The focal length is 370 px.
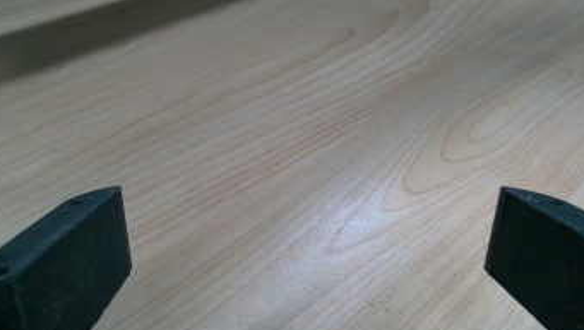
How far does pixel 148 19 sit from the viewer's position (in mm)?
312

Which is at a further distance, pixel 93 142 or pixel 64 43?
pixel 64 43

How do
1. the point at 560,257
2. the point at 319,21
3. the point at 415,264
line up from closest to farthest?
the point at 560,257
the point at 415,264
the point at 319,21

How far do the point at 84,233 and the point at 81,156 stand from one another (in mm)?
135

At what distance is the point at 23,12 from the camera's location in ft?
1.054

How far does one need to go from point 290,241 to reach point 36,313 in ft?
0.343

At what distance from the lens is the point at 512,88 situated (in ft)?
0.799

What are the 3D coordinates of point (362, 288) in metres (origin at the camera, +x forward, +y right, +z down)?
(0.139, 0.026, 0.046)

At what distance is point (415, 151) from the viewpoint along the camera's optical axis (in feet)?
0.644

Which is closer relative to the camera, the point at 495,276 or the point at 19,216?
the point at 495,276

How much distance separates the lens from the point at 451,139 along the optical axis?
205 mm

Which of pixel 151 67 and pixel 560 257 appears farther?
pixel 151 67

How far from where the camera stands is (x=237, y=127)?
0.208m

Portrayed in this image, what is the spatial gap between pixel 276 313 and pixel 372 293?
0.036 m

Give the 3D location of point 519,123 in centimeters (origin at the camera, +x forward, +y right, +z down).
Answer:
(21.6, 12.7, -2.3)

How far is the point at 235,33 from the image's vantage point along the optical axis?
0.294 m

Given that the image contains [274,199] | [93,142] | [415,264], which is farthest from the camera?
[93,142]

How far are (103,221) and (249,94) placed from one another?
0.537 feet

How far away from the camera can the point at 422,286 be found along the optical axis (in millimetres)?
140

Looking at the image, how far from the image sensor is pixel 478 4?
34.5 cm

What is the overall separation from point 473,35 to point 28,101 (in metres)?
0.319

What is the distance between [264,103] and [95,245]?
0.161 m

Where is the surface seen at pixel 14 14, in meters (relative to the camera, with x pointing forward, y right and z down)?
(0.319, -0.247, -0.135)
